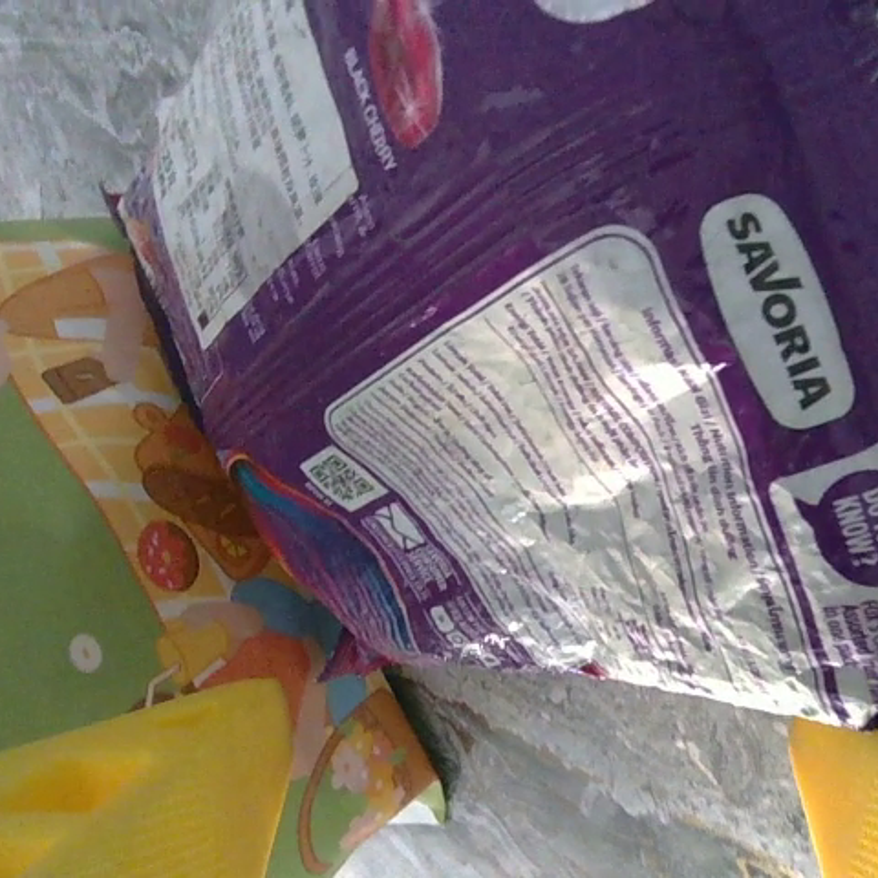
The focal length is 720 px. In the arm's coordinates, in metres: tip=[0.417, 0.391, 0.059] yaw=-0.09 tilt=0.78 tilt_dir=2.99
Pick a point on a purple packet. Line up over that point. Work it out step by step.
Purple packet: pixel (675, 366)
Going straight down, the gripper lands at: (610, 657)
Offset right in the image ≈ 0.013 m
Offset up in the image ≈ 0.047 m
Image right, in the arm's axes = (cos(yaw), sin(yaw)) = (cos(-0.09), sin(-0.09)) = (0.996, -0.090)
Image up, in the arm's axes = (-sin(yaw), cos(yaw)) = (0.090, 0.996)
Move = offset right * image right + offset up * image up = 0.013 * (0.996, -0.090) + 0.047 * (0.090, 0.996) = (0.017, 0.046) m
Target = tip + move = (0.417, 0.391) + (0.017, 0.046) = (0.434, 0.437) m
Distance to move = sqrt(0.017^2 + 0.046^2) = 0.049 m
Lined up already (within 0.02 m)? 0.049 >= 0.02, so no
